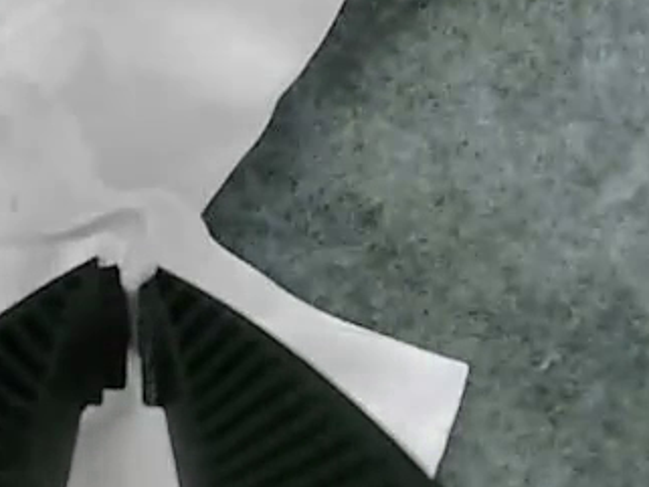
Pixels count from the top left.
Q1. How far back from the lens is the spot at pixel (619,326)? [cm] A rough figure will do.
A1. about 16 cm

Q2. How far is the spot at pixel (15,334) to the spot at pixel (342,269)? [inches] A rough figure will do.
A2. about 3 in

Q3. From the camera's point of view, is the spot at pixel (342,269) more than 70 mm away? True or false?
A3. true

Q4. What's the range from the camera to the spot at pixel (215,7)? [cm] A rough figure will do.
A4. about 14 cm

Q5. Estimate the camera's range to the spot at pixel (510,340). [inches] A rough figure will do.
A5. about 6 in

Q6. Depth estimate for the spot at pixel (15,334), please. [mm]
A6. about 105 mm

